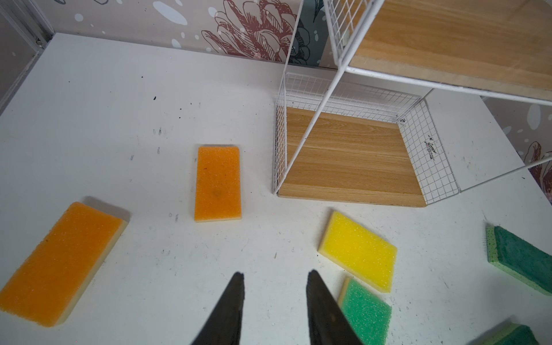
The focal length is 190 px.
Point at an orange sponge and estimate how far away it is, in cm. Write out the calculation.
Position in the image: (217, 186)
Edges: (218, 146), (218, 220)
Size in pixels = 220 - 146 = 74 px
Actual size ≈ 11.6 cm
Distance from the camera = focal length × actual size / size in pixels = 190 × 11.6 / 74 = 29.8 cm
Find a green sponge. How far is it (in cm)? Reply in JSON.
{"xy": [366, 312], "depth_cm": 26.9}
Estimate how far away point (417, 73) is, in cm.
13.8
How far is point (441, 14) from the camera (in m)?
0.175
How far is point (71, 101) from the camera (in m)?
0.342
